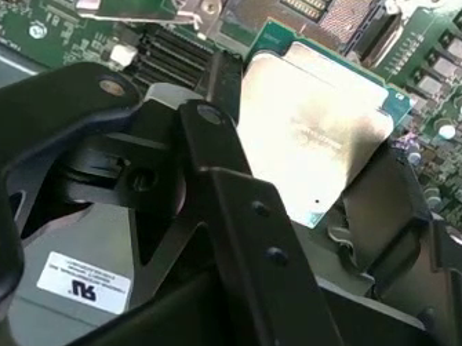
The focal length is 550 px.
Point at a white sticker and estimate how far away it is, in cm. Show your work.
Pixel: (90, 284)
Edge pixels: (79, 301), (92, 264)
Span in the image = √((92 − 79)² + (301 − 264)²) = 39 px
Actual span ≈ 1.4 cm
Distance = focal length × actual span / span in the image = 550 × 1.4 / 39 = 19.7 cm
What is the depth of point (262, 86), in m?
0.140
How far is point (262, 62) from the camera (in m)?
0.137
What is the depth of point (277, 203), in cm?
9.0
